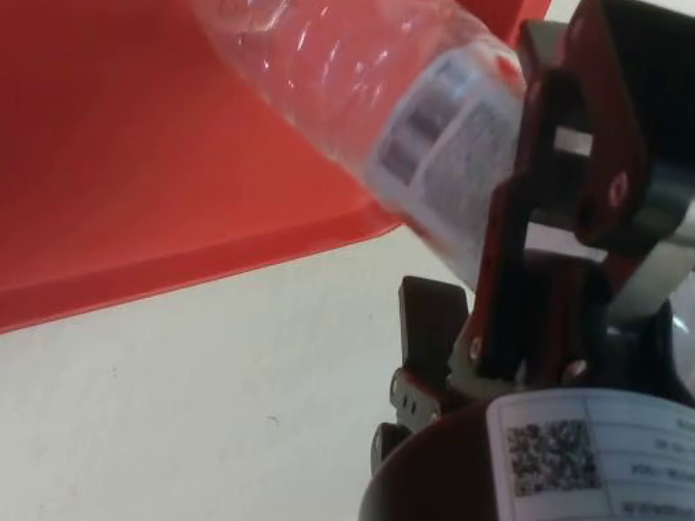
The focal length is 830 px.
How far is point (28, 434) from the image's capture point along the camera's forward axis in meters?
0.393

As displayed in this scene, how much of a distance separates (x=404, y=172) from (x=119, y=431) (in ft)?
0.946

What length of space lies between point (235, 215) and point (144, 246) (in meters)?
0.045

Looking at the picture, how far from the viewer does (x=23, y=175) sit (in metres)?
0.303

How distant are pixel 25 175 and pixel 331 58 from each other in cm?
13.9

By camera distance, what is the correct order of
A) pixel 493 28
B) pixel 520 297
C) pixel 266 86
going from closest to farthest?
1. pixel 520 297
2. pixel 266 86
3. pixel 493 28

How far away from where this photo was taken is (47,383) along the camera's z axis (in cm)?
38.1

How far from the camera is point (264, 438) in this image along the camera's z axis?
53.7 cm

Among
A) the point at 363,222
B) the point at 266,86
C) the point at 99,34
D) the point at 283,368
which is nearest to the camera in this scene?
the point at 266,86

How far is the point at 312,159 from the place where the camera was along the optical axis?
39.3cm

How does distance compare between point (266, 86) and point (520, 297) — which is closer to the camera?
point (520, 297)

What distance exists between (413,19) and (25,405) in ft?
0.870

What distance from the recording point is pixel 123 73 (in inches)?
11.88

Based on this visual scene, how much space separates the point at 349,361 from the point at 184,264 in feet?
0.642

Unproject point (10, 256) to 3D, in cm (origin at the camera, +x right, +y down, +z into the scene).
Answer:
(-12.7, -0.1, 32.1)

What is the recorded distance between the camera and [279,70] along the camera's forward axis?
23.7cm

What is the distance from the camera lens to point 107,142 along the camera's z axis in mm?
316

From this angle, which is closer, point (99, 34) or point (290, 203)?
point (99, 34)

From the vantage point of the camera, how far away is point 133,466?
0.464m

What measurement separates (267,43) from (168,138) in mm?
105

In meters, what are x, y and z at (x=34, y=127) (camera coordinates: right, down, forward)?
(-0.107, -0.045, 0.294)

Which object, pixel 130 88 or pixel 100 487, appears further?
pixel 100 487

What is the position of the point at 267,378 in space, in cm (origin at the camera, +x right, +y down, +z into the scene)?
(-4.7, 7.0, 49.4)
